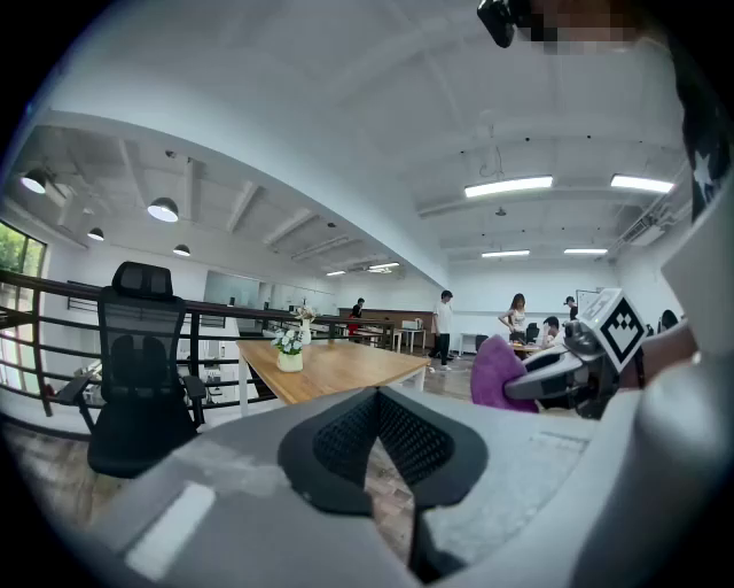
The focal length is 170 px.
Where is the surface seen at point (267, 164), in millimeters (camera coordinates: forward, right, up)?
(1178, -907, 1172)

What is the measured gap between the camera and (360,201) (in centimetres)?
220.0

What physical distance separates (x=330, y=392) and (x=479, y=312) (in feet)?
18.18

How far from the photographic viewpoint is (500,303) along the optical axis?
4.48 metres

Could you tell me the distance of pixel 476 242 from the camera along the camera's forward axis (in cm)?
435.4

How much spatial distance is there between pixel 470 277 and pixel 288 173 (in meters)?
5.51

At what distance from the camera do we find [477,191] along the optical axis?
195.4 centimetres

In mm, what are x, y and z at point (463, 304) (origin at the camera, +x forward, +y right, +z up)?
(5154, 2990, -246)

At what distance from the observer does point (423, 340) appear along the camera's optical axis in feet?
19.31

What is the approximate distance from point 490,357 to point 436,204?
4.02 meters

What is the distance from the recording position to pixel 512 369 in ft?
0.60

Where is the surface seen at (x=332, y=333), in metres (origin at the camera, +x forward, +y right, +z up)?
(1.868, -0.425, -0.403)

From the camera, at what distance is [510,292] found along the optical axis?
14.195ft

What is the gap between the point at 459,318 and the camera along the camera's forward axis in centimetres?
519.4

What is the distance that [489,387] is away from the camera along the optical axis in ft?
0.64
